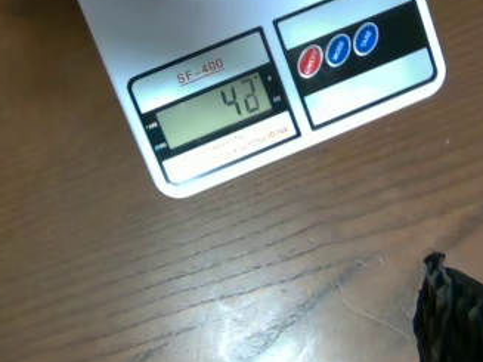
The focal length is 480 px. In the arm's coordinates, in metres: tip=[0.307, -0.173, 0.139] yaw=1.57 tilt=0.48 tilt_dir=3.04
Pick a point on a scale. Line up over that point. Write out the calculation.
Scale: pixel (365, 98)
Spot straight below the gripper: (175, 200)
Gap right in the image: about 0.090 m
Gap up in the image: about 0.052 m
Image right, in the arm's axes = (cos(yaw), sin(yaw)) = (cos(1.57), sin(1.57)) = (0.001, 1.000)
Image up, in the arm's axes = (-sin(yaw), cos(yaw)) = (-1.000, 0.001)
Move = gap right * image right + gap up * image up = 0.090 * (0.001, 1.000) + 0.052 * (-1.000, 0.001) = (-0.052, 0.090) m
New position = tip + move = (0.307, -0.173) + (-0.052, 0.090) = (0.255, -0.083) m
Distance to move = sqrt((-0.052)^2 + 0.090^2) = 0.104 m
Lined up to begin with (within 0.02 m)? 0.104 >= 0.02, so no
